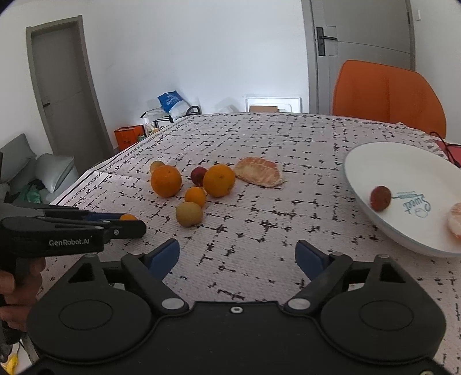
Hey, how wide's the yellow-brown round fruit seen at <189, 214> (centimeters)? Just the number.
2.8
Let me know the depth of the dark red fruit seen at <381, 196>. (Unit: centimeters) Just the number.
18.3
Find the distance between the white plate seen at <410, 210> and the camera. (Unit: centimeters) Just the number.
18.3
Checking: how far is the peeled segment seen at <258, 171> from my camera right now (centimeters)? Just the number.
27.3
